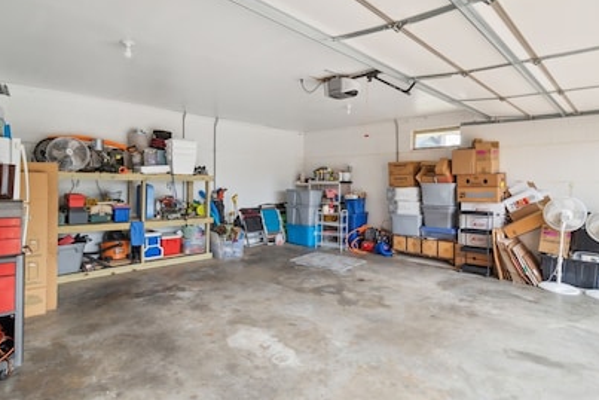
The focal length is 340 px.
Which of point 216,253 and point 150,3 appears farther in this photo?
point 216,253

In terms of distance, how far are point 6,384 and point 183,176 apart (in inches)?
150

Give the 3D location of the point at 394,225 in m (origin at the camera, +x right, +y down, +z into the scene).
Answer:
(1.86, 0.46, 6.67)

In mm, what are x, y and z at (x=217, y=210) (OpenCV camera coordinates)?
(-1655, 181, 7142)

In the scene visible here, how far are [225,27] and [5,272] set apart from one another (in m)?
2.47

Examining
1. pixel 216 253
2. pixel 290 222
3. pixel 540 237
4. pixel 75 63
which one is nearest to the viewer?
pixel 75 63

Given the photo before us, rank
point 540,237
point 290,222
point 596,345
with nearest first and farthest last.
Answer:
1. point 596,345
2. point 540,237
3. point 290,222

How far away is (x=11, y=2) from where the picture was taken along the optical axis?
2559mm

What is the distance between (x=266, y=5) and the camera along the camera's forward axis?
222 centimetres

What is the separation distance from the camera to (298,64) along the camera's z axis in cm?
364

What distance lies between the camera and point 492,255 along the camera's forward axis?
18.0 ft

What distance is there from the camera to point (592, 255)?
15.3 feet

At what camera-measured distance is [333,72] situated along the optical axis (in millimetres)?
3856

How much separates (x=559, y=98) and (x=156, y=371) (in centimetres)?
529

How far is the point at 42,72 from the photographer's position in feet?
14.3

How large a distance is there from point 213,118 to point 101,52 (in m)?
3.62

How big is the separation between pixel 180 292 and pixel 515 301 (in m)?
4.15

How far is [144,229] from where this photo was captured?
18.6ft

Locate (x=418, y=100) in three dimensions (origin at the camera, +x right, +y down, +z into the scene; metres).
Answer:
(1.87, -1.57, 5.24)

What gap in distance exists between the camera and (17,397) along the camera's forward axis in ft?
7.75

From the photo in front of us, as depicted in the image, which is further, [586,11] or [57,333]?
[57,333]

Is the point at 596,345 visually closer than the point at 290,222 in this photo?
Yes

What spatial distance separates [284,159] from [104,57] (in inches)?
208
